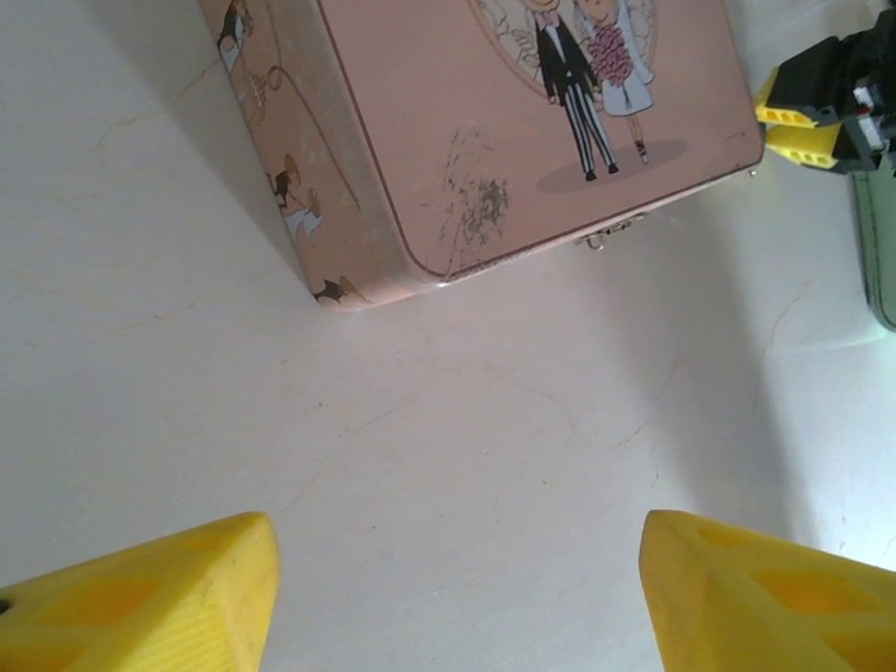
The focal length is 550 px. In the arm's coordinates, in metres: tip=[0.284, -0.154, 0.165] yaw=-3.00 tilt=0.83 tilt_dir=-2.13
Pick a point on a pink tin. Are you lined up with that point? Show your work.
Pink tin: at (462, 97)
Going straight down, the gripper lands at: (240, 475)
Offset right in the picture ≈ 0.046 m
Offset up in the picture ≈ 0.129 m
Picture right, in the arm's axes = (cos(yaw), sin(yaw)) = (cos(-3.00), sin(-3.00)) = (-0.990, -0.141)
Picture up, in the arm's axes = (-sin(yaw), cos(yaw)) = (0.141, -0.990)
Move = offset right × picture right + offset up × picture up = 0.046 × (-0.990, -0.141) + 0.129 × (0.141, -0.990) = (-0.027, -0.134) m
New position = tip + move = (0.284, -0.154) + (-0.027, -0.134) = (0.257, -0.288) m
Length of the move = √((-0.027)² + (-0.134)²) = 0.137 m
Lined up (within 0.02 m)? 0.137 ≥ 0.02, so no
